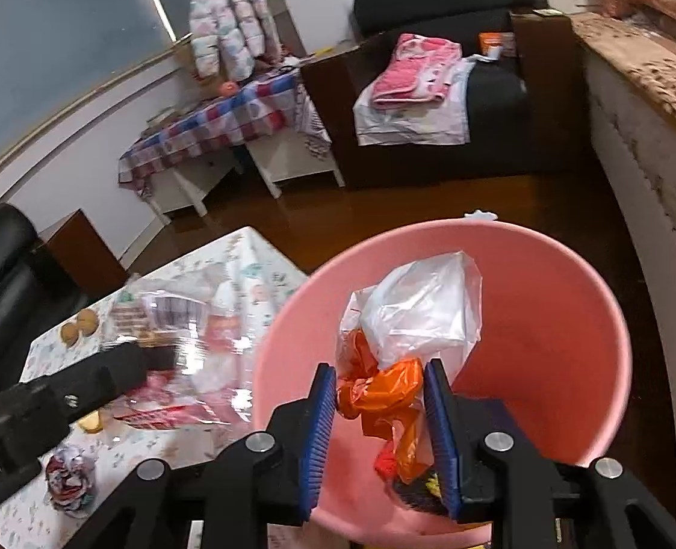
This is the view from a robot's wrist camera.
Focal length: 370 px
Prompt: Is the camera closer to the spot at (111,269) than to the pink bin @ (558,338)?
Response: No

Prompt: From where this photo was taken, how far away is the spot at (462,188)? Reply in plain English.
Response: It's roughly 118.6 cm from the lens.

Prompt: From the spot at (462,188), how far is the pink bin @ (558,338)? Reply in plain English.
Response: My estimate is 104.8 cm.

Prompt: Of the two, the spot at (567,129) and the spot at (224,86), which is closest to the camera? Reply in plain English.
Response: I'd say the spot at (567,129).

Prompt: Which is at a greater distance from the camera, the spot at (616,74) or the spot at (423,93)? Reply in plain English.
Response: The spot at (423,93) is the farther one.

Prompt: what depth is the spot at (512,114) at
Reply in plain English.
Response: Somewhere near 96.4 cm.

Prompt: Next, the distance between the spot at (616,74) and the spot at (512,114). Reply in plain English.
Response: It comes to 42.9 cm.

